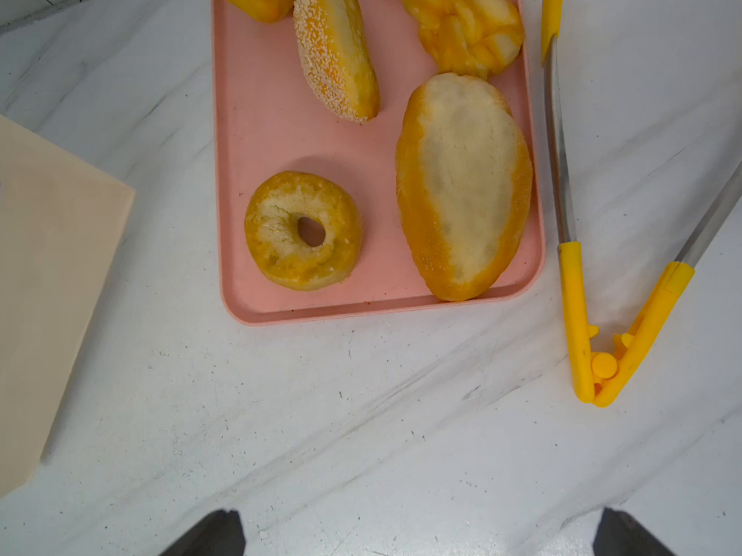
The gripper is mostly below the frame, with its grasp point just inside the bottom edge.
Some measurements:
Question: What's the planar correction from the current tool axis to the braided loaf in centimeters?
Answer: 3.0 cm right, 14.5 cm up

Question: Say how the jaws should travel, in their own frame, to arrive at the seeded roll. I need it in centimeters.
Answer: 6.2 cm left, 12.6 cm up, 25.0 cm forward

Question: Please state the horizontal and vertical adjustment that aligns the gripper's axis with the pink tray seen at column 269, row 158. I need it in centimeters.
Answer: 13.5 cm left, 5.9 cm up

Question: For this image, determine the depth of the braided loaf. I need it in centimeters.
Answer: 28.0 cm

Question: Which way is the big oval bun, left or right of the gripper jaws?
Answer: Right

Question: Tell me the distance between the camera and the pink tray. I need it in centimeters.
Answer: 33.1 cm

